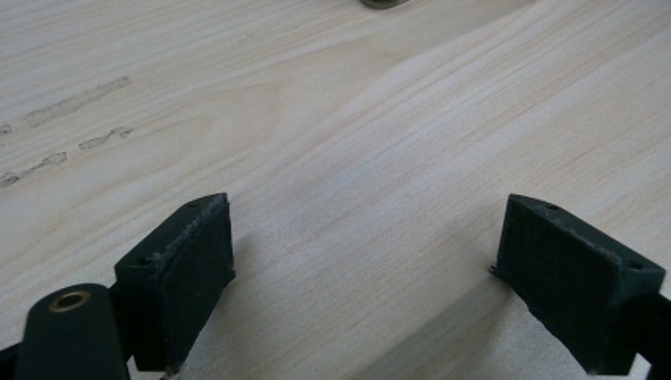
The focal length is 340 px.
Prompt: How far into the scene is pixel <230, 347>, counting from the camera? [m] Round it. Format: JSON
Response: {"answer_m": 0.10}

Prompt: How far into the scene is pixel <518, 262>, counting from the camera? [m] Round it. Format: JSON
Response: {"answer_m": 0.08}

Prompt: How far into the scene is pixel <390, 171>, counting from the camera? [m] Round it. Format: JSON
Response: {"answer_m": 0.13}

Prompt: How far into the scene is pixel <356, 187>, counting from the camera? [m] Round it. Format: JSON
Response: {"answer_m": 0.12}

